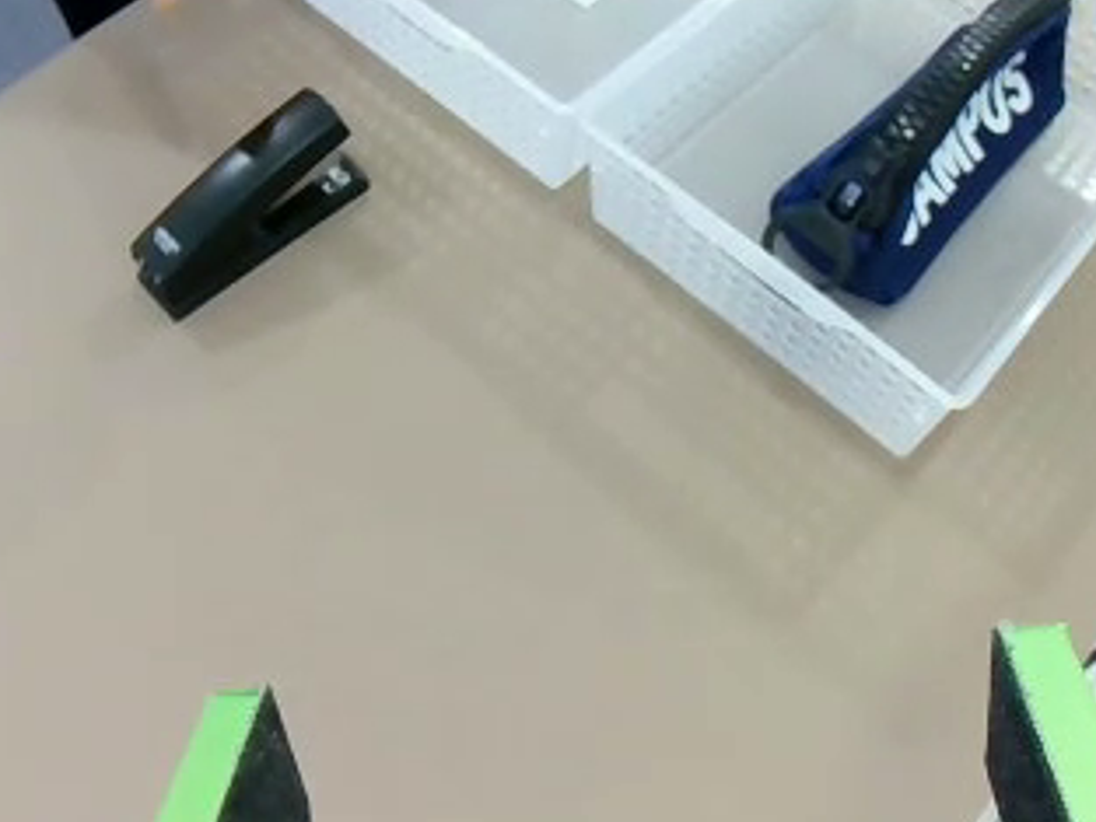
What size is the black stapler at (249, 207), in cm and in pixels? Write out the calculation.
Physical size ≈ 11.5 cm
Endpoints: (149, 288), (346, 130)
Apparent size = sqrt((346 - 149)^2 + (288 - 130)^2) = 253 px
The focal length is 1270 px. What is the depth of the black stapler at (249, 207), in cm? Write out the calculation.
Depth = focal length * physical size / apparent size = 1270 * 11.5 / 253 = 57.7 cm
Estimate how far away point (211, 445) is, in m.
0.547
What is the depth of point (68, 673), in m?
0.489
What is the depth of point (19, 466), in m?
0.534
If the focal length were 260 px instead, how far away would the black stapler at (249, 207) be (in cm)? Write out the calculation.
Depth = focal length * physical size / apparent size = 260 * 11.5 / 253 = 11.8 cm
